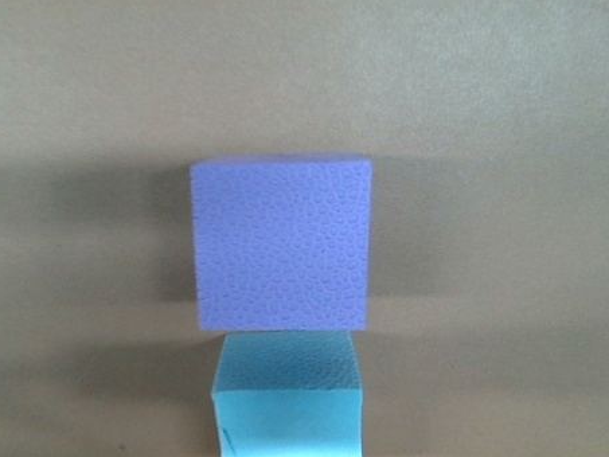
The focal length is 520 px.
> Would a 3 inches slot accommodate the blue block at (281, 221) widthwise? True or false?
True
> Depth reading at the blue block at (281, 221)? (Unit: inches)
Roughly 6.9 inches
